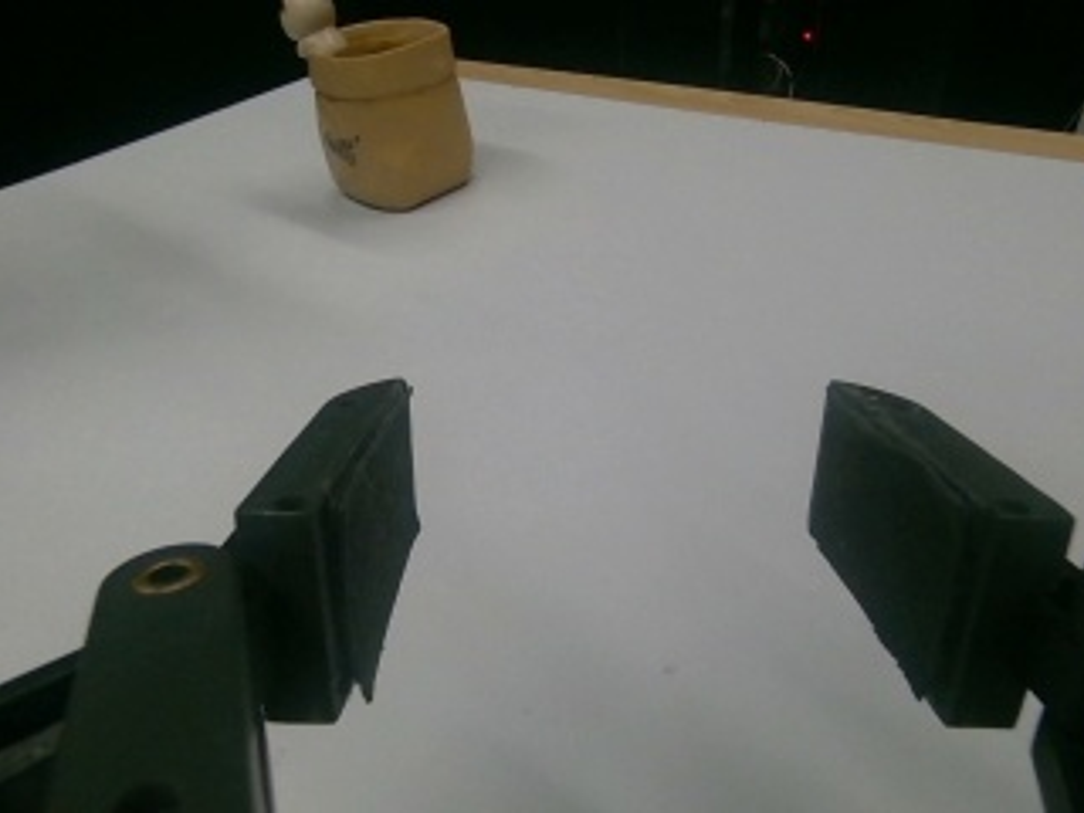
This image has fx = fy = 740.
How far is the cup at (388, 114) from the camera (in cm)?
37.8
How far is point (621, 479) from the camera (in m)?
0.22
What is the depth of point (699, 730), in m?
0.16
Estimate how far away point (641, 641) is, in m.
0.17
